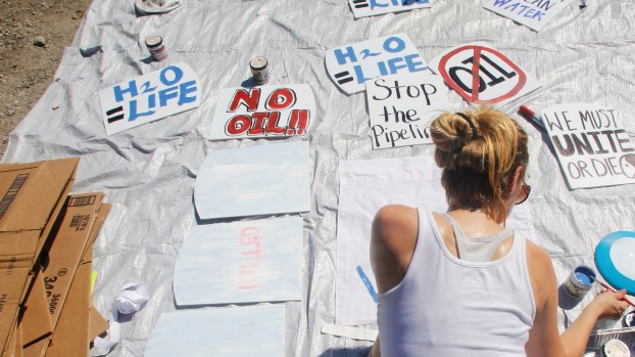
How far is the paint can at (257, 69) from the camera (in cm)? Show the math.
Edges: (259, 56), (259, 85)
True span ≈ 15.4 cm
Span in pixels = 85 - 56 = 29 px
Focal length ≈ 460 px
Distance from the camera = focal length × true span / span in pixels = 460 × 15.4 / 29 = 244.3 cm
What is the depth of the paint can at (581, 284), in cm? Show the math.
Edges: (589, 267), (570, 296)
True span ≈ 12.6 cm
Span in pixels = √((589 - 570)² + (296 - 267)²) = 35 px
Distance from the camera = focal length × true span / span in pixels = 460 × 12.6 / 35 = 165.6 cm
